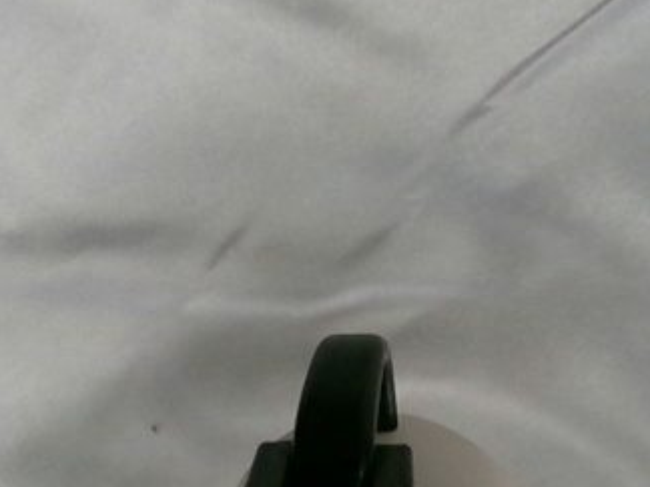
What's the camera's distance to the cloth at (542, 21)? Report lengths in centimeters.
Depth: 22.3 cm.
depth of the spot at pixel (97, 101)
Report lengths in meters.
0.264 m, roughly.
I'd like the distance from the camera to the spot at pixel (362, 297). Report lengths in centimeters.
Around 26.4 cm.
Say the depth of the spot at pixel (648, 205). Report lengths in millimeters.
Estimated at 233 mm.
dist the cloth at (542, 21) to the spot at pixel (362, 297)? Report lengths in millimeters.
Just about 107 mm.
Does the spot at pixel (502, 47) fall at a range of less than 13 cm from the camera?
no
